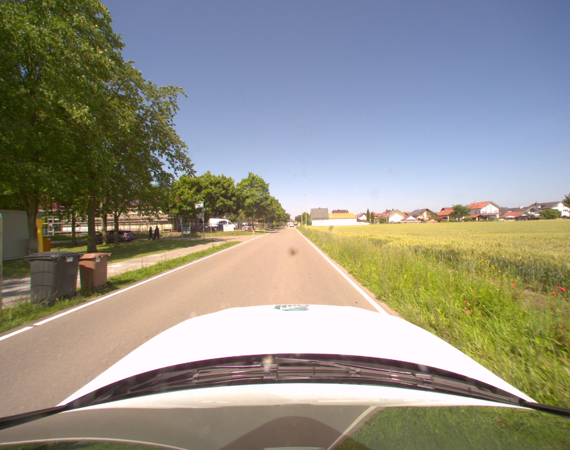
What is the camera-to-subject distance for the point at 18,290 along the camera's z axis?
5.28 meters

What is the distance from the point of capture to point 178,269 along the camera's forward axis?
24.2 ft

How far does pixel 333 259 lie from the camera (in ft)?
29.8

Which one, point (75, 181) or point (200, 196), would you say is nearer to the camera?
point (75, 181)

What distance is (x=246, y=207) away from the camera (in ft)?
119

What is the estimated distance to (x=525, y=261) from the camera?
4.40 metres

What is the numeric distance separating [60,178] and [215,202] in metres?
22.3

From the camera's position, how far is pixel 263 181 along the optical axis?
3815 centimetres

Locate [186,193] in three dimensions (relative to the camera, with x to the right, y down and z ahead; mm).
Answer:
(-14816, -4356, 30877)

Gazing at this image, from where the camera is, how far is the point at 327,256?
10085 millimetres

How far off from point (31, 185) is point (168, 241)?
566 inches

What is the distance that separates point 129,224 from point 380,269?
42.6 m

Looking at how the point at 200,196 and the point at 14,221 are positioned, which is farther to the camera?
the point at 200,196

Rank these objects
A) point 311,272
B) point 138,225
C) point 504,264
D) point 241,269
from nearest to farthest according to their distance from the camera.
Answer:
point 504,264, point 311,272, point 241,269, point 138,225

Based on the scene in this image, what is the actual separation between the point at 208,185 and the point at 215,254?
23667 mm

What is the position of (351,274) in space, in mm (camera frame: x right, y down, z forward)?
(1864, 1482, 6339)

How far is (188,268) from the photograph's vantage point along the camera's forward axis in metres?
7.57

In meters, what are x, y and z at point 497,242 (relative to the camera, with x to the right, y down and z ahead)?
(8.58, 0.78, 8.75)

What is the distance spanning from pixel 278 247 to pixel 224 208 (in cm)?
2070

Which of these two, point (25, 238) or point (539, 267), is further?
point (25, 238)

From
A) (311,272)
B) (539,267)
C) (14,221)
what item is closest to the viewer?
(539,267)

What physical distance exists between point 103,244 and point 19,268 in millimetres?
12747

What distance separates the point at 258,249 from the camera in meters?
13.0
